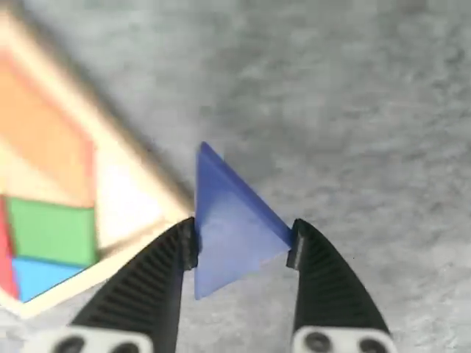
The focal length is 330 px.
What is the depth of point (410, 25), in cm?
11.4
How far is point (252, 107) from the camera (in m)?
0.130
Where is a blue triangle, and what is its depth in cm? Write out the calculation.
Pixel: (229, 220)
Opposite edges: (195, 220), (282, 221)
Apparent size = sqrt((282 - 195)**2 + (221 - 220)**2) = 87 px
Physical size ~ 3.1 cm
Depth = focal length * physical size / apparent size = 330 * 3.1 / 87 = 11.8 cm
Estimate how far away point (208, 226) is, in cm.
11.7
